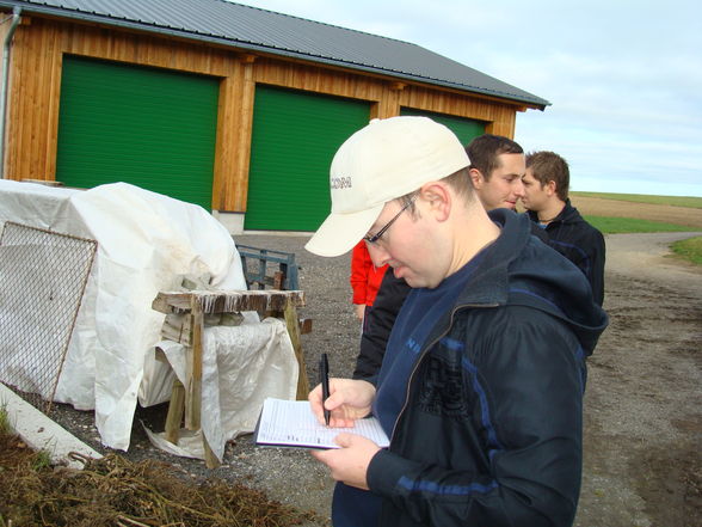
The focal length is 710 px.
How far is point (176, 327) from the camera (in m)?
4.676
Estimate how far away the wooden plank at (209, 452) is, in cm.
450.4
